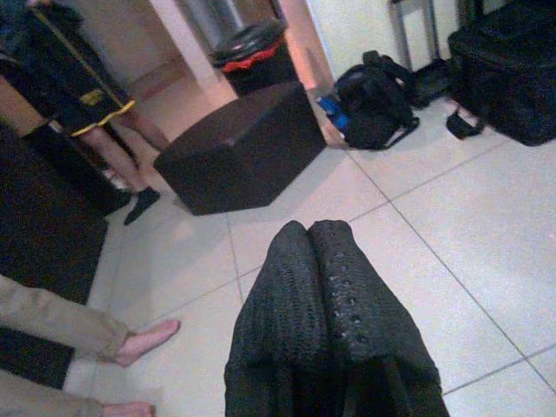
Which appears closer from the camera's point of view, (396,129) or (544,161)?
(544,161)

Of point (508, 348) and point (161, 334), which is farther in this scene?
point (161, 334)

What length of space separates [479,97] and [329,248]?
1.222 m

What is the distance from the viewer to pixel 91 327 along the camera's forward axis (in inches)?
37.70

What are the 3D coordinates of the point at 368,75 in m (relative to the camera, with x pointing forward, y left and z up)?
(1.121, -0.279, 0.421)

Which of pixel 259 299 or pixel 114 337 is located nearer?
pixel 259 299

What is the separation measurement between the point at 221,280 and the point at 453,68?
100.9cm

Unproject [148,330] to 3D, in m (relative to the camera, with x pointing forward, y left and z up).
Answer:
(1.039, 0.391, -0.362)

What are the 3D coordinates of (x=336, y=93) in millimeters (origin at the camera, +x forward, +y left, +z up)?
(1178, -185, 381)

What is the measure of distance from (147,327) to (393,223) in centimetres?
81.6

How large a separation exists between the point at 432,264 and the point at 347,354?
90.7 centimetres

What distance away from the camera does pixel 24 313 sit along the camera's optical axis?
0.869m

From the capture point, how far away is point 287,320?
0.061 metres

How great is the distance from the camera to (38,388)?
844mm

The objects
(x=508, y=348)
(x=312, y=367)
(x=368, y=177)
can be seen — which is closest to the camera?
(x=312, y=367)

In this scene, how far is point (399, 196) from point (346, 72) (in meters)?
0.497

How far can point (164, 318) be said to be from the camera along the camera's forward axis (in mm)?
1102

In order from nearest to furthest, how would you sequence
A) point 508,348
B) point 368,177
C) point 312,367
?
point 312,367, point 508,348, point 368,177

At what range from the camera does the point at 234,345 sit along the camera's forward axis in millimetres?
68

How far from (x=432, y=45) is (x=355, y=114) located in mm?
458

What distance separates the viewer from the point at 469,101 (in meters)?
1.138

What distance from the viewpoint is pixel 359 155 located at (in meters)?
1.273

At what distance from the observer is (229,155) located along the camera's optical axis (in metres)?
1.124
